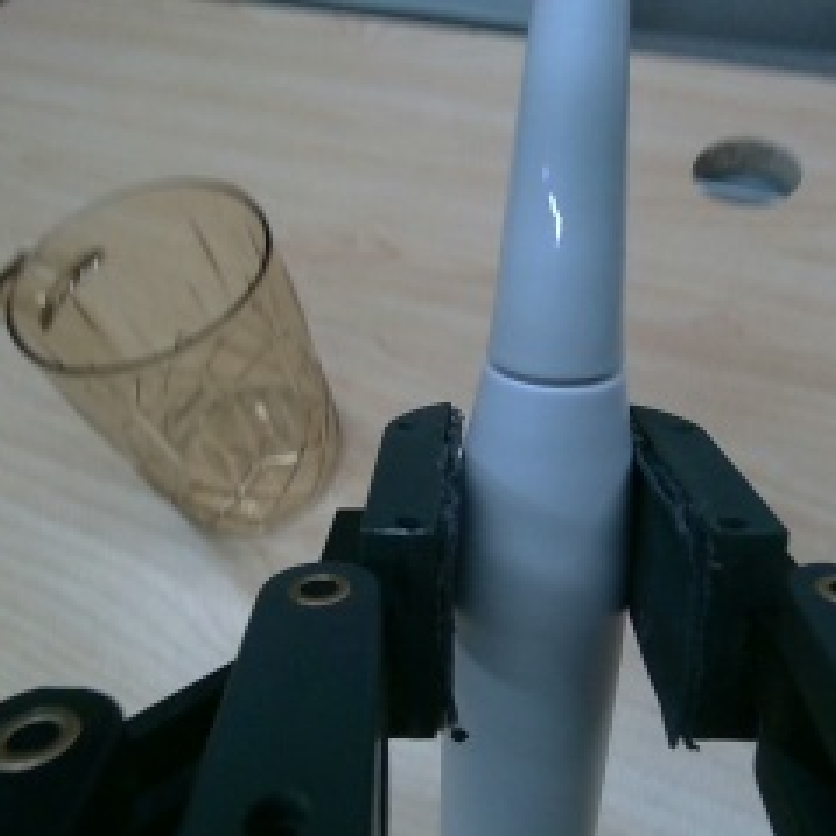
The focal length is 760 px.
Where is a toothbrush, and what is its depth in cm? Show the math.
Location: (547, 459)
Edges: (472, 414), (629, 427)
Size in pixels = sqrt((629 - 472)^2 + (427 - 414)^2) = 158 px
Physical size ≈ 1.9 cm
Distance = focal length * physical size / size in pixels = 760 * 1.9 / 158 = 9.1 cm
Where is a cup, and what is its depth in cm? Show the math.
Location: (145, 306)
Edges: (78, 215), (328, 479)
Size in pixels = sqrt((328 - 78)^2 + (479 - 215)^2) = 364 px
Physical size ≈ 11.7 cm
Distance = focal length * physical size / size in pixels = 760 * 11.7 / 364 = 24.4 cm
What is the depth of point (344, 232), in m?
0.36
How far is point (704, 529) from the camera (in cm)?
7.6
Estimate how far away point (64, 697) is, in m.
0.06
